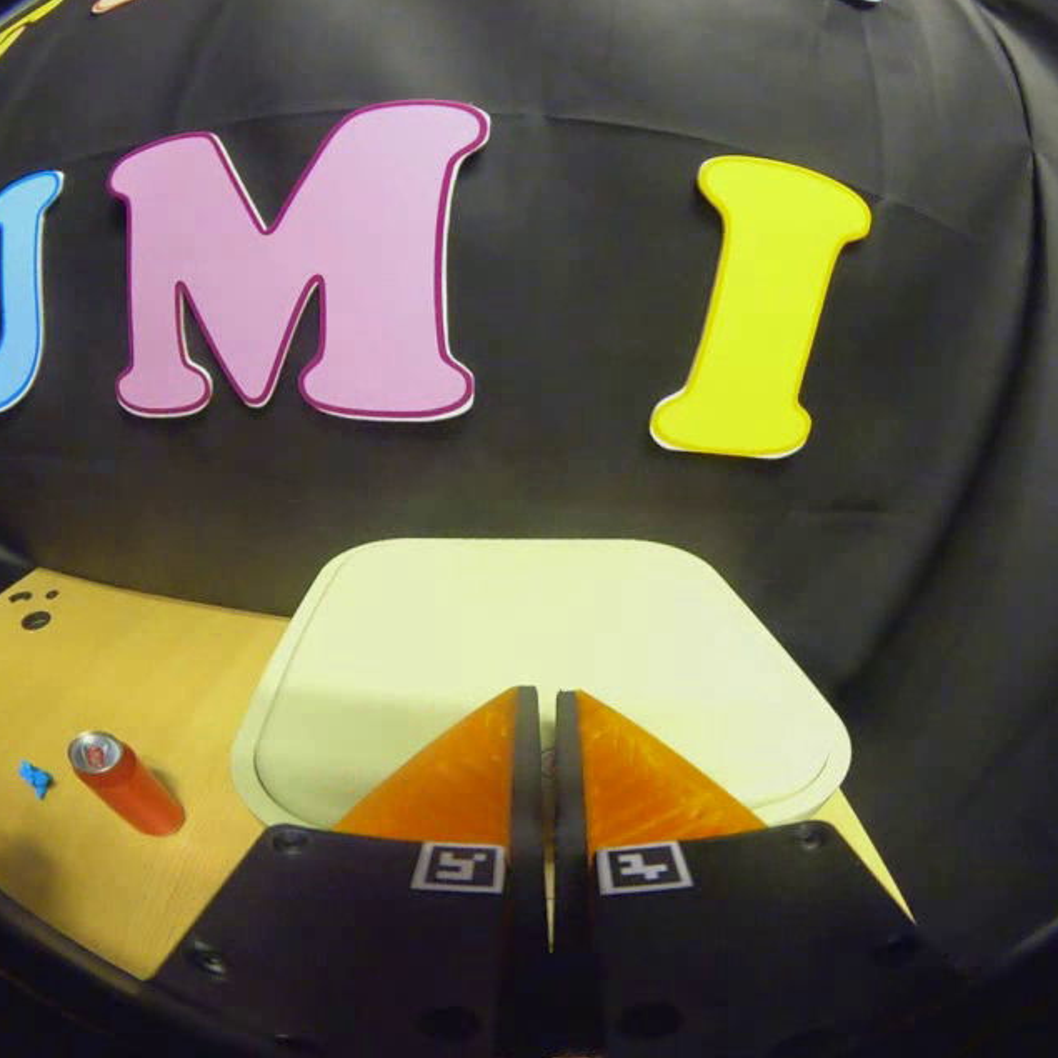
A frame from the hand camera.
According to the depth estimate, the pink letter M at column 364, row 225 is 358 mm from the camera.
